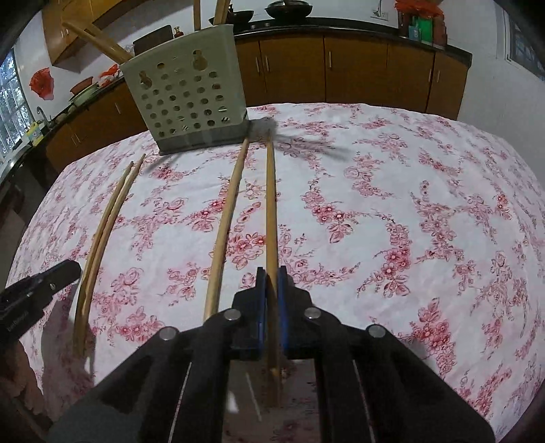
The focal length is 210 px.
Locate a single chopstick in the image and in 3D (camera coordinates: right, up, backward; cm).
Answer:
(271, 204), at (0.0, 1.4, -17.2)

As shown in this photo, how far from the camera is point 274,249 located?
0.145 metres

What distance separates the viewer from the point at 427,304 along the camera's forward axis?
103 millimetres

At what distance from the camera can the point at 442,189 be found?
16.2cm

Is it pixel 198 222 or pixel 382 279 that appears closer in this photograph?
pixel 382 279

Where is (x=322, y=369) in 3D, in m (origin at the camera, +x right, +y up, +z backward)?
(0.016, -0.046, -0.053)

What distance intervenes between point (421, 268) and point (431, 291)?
1.9cm

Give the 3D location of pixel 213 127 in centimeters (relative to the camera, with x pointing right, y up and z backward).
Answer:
(-6.9, 11.3, -22.5)

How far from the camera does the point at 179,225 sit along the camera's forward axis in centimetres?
17.1

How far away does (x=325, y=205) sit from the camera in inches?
6.50

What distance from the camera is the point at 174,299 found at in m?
0.130

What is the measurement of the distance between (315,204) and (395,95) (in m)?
1.488

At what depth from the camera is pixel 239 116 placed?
8.57 inches

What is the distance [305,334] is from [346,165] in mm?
170

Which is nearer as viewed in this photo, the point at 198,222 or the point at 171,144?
the point at 198,222

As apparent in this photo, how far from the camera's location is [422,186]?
0.167 meters

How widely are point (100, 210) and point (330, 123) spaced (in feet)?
1.077

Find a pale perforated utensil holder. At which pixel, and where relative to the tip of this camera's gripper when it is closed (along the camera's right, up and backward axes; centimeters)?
[187, 102], offset (-9.6, 17.3, -6.8)

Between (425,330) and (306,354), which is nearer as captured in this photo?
(306,354)
